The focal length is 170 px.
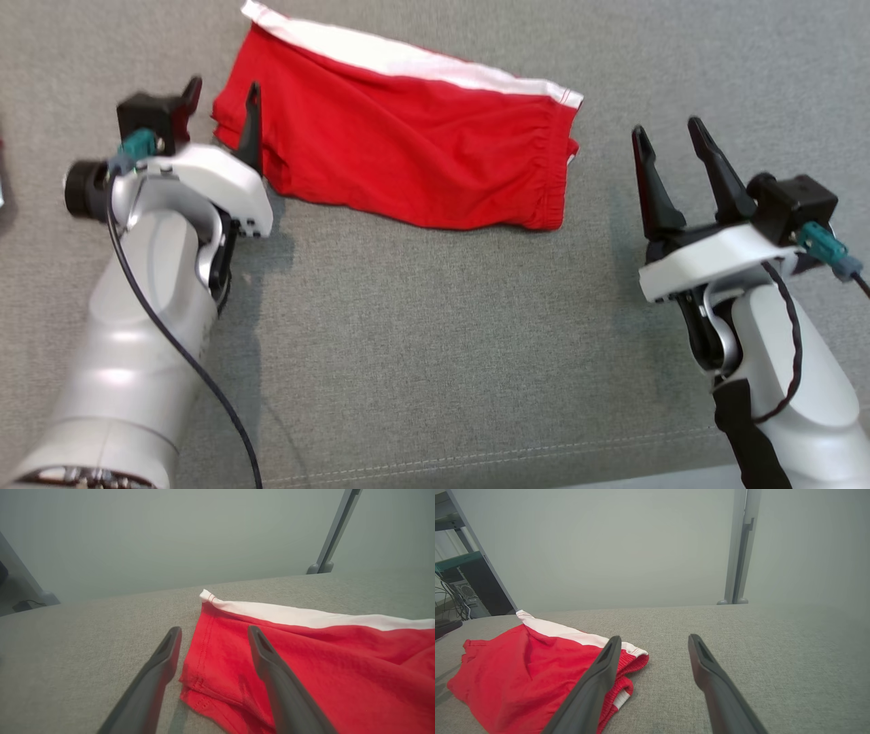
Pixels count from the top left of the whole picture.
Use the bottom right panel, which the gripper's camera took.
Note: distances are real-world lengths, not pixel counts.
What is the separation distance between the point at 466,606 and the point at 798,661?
1733mm

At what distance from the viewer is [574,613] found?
15.90 inches

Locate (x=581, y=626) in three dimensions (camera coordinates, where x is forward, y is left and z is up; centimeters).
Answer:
(33.3, 14.2, -0.2)

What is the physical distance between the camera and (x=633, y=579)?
2.075ft

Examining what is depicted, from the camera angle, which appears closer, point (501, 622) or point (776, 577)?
point (501, 622)

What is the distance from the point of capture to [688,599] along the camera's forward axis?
2.120ft

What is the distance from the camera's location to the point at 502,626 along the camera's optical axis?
40.7 centimetres

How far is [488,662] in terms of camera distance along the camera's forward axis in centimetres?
23.7

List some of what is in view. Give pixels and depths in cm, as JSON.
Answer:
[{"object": "garment", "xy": [523, 673], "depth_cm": 18.7}]

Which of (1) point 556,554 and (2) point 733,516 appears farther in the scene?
(1) point 556,554

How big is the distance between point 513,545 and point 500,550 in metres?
0.072

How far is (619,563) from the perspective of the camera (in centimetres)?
60.6

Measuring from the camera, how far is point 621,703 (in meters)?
0.178

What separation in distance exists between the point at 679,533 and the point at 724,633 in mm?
411

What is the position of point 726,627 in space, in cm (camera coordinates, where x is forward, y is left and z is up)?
(27.8, -12.2, -0.2)

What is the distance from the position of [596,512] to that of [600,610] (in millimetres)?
356

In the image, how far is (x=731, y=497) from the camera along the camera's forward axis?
47.3 cm

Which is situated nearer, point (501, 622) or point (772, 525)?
point (501, 622)
